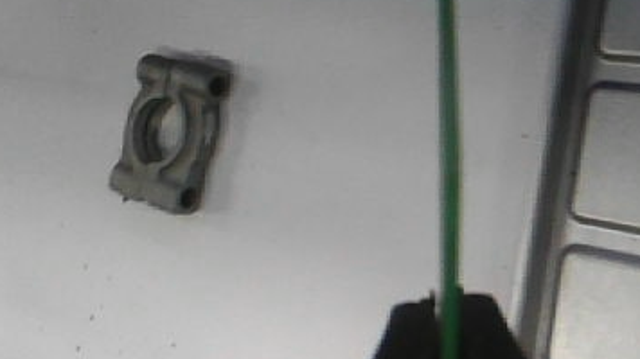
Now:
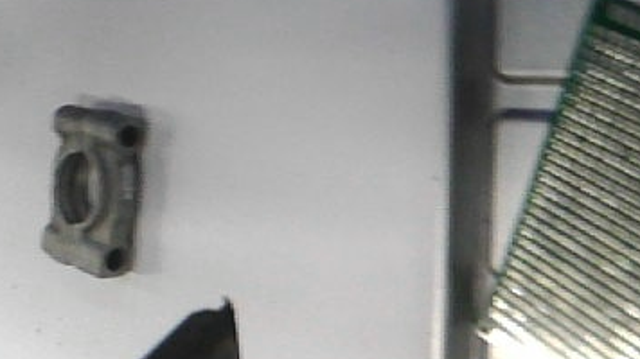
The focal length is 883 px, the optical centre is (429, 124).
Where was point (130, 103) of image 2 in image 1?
[217, 57]
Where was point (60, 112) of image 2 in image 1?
[145, 59]
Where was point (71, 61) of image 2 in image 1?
[151, 16]
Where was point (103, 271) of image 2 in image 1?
[176, 208]
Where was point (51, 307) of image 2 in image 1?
[107, 242]
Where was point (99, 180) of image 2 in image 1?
[181, 125]
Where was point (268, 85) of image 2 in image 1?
[365, 48]
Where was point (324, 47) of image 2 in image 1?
[425, 18]
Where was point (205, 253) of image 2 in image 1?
[285, 195]
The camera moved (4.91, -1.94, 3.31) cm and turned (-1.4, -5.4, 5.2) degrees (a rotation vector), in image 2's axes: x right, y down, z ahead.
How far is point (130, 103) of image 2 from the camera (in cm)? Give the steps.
Match in image 1: (217, 57)
Lens distortion: small
Corrected for the turn = (217, 57) rotated by (1.4, 5.4, -5.2) degrees = (297, 52)
Parallax in x = 297 - 130 = 167 px
Pixels from centre = 297 - 429 = -132 px
Depth = (focal length * move right - pixels from centre * move ahead) / parallax = (883 * 4.91 - (-132) * 3.31) / 167 = (4335.53 - (-436.92)) / 167 = 4772.45 / 167 = 28.6 cm
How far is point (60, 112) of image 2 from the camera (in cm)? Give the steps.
Match in image 1: (145, 59)
Lens distortion: small
Corrected for the turn = (145, 59) rotated by (1.4, 5.4, -5.2) degrees = (228, 61)
Parallax in x = 228 - 60 = 168 px
Pixels from centre = 228 - 429 = -201 px
Depth = (focal length * move right - pixels from centre * move ahead) / parallax = (883 * 4.91 - (-201) * 3.31) / 168 = (4335.53 - (-665.31)) / 168 = 5000.84 / 168 = 29.8 cm
